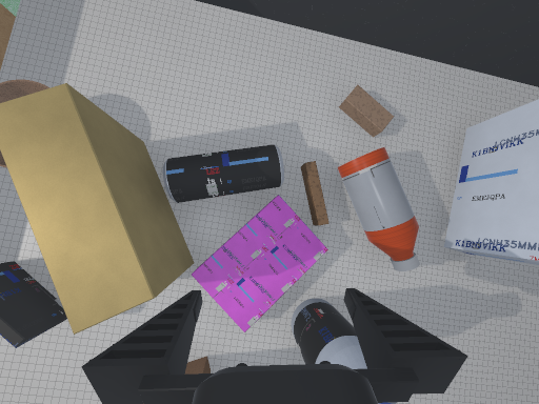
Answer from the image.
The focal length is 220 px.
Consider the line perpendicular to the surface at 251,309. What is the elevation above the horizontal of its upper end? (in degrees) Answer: 90
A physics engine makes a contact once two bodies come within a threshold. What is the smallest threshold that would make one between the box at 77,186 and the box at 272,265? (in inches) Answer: 0.3
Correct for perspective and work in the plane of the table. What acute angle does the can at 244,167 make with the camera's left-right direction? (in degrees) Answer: 10
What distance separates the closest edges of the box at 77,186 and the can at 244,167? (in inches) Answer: 0.5
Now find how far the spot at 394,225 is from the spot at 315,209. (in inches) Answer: 3.6
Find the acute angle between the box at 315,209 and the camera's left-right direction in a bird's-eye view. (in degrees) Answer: 78
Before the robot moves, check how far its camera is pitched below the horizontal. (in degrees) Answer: 82
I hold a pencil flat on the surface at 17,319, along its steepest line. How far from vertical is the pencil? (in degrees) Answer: 0
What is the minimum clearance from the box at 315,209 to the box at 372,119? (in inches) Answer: 3.7
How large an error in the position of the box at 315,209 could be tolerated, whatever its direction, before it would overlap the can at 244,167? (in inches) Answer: 1.3
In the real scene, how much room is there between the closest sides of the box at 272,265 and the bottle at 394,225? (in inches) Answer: 2.2
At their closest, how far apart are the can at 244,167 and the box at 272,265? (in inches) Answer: 0.4
